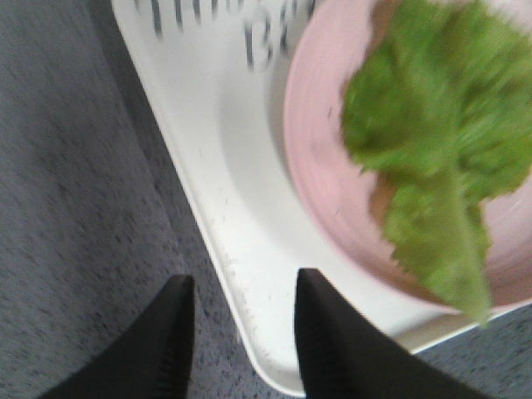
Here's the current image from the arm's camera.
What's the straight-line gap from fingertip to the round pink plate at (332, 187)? About 0.134 metres.
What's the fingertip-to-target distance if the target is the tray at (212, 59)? About 0.169 metres.
